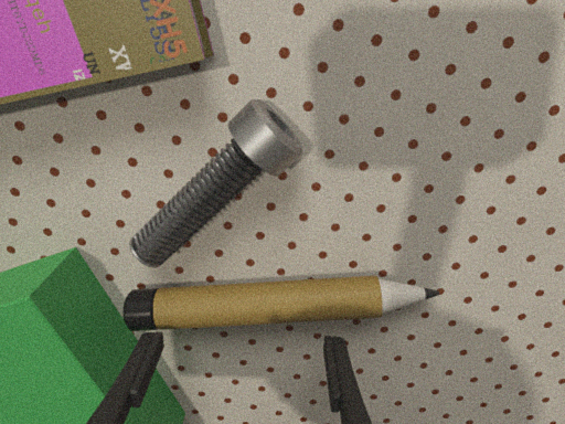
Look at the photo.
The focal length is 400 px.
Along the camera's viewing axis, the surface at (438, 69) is 103 mm out.
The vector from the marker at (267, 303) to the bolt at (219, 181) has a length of 41 mm.
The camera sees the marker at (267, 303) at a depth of 120 mm.
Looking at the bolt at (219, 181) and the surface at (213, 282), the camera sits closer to the bolt at (219, 181).
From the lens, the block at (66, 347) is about 109 mm away.
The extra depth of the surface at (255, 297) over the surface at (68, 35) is 33 mm.
